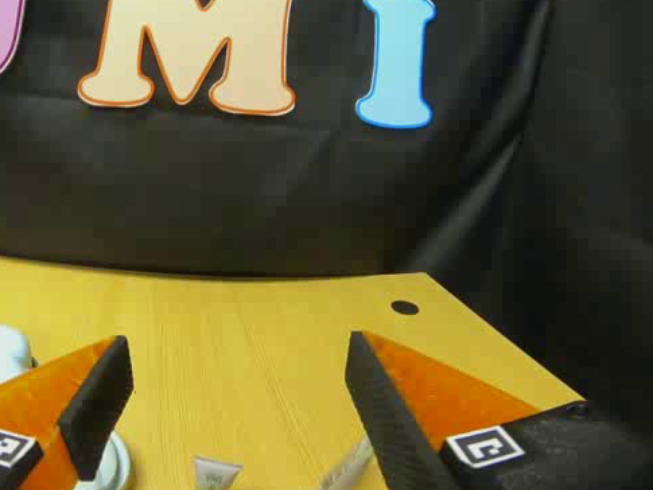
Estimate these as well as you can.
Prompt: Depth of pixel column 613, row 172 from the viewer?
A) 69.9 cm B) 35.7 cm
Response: A)

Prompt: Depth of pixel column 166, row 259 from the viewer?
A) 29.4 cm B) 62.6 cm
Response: B)

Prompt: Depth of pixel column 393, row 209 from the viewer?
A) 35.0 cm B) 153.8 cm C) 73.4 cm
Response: C)

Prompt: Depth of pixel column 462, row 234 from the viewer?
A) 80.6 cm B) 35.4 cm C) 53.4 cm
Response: A)

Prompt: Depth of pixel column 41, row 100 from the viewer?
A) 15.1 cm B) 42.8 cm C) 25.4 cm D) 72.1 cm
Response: B)

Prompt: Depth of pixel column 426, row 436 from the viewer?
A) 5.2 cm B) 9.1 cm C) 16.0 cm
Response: B)

